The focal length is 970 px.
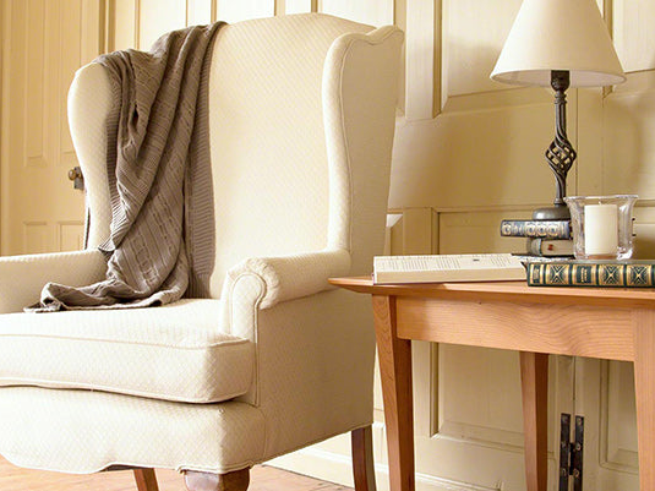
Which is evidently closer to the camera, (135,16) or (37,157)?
(135,16)

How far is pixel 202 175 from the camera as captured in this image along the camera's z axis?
2.15 meters

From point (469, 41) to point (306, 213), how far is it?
20.4 inches

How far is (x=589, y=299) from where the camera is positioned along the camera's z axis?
45.7 inches

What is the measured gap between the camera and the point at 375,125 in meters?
1.89

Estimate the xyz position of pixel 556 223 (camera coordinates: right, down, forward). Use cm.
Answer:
(38, -4, 160)

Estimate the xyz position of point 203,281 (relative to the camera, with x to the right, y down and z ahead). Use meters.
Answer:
(-0.27, 0.08, 2.10)

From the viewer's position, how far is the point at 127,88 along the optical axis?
216cm

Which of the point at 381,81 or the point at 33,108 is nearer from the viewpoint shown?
the point at 381,81

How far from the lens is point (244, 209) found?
6.84 feet

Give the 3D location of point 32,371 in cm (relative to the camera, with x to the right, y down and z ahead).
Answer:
(-47, 20, 155)

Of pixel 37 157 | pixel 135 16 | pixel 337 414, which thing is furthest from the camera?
pixel 37 157

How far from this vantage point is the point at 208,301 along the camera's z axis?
1936 mm

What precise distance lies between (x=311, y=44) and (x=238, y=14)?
2.44ft

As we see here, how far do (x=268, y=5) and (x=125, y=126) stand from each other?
666 millimetres

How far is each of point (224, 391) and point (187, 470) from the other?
13 cm

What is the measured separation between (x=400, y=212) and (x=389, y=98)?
14.4 inches

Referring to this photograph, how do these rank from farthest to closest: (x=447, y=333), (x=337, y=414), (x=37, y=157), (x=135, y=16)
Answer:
(x=37, y=157), (x=135, y=16), (x=337, y=414), (x=447, y=333)

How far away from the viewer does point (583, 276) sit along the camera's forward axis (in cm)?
120

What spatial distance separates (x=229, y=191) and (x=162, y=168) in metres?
0.16

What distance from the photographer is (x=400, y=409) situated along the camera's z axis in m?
1.47

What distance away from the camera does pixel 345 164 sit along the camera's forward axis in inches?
70.8

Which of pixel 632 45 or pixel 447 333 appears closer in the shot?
pixel 447 333
